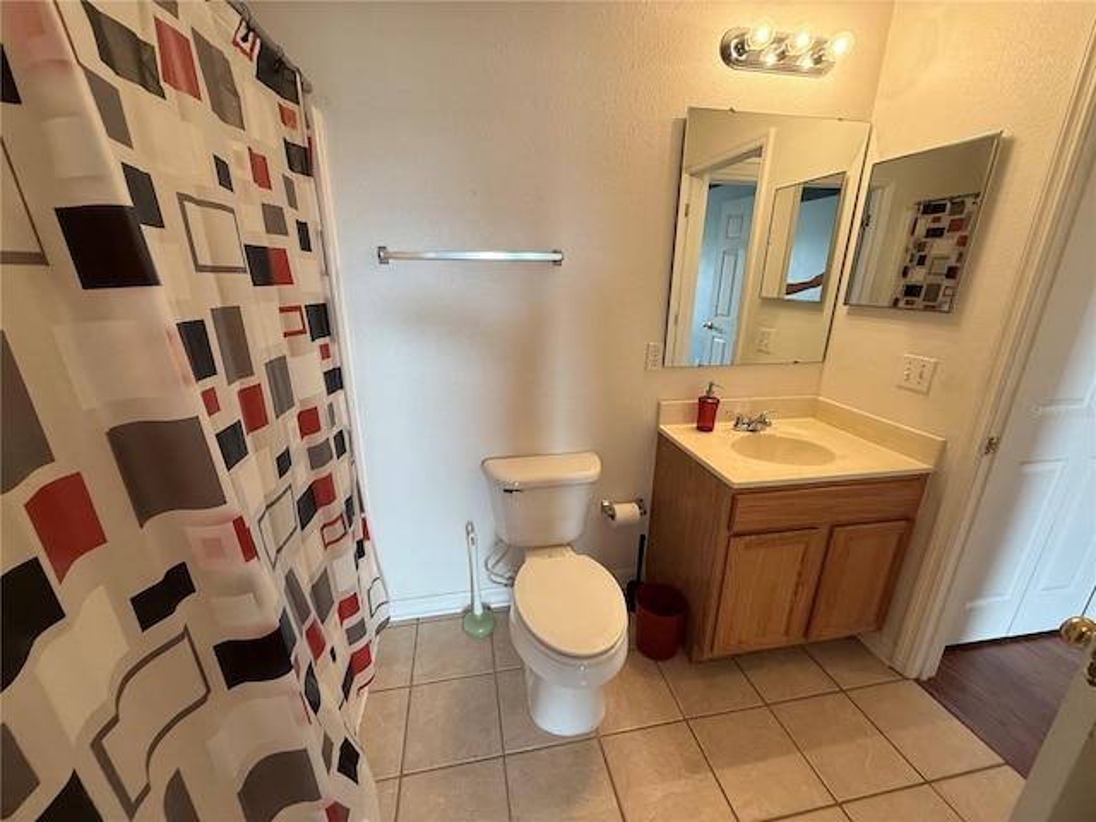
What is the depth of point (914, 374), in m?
1.488
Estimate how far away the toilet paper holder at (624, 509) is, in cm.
185.5
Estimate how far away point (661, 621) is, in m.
1.667
